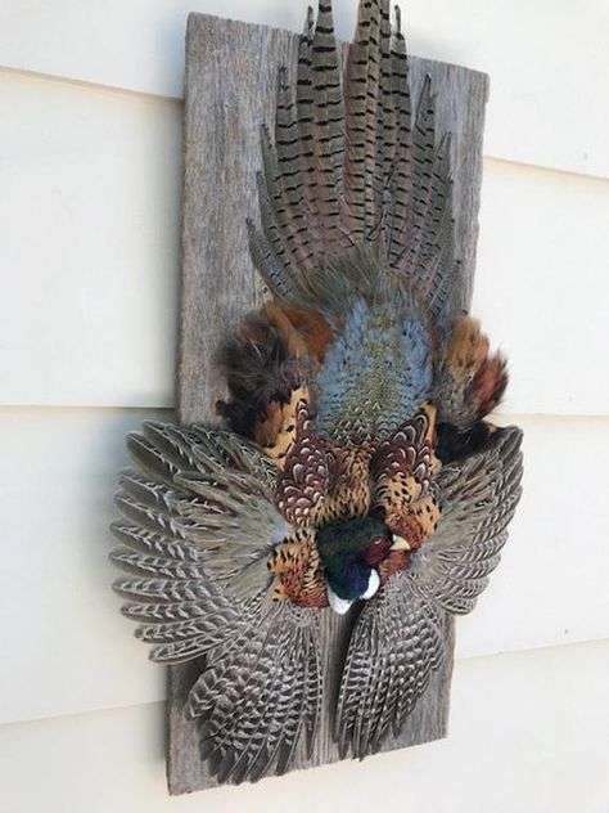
the depth at the grey wood plank seen at (231, 284)?
107.6 cm

closer one? the spot at (554, 457) / the spot at (251, 576)
the spot at (251, 576)

Distance from camera to the spot at (310, 238): does it exceed 46 cm? (yes/no)
yes

Along the viewing direction, how far away is the spot at (247, 558)?
106.9 cm

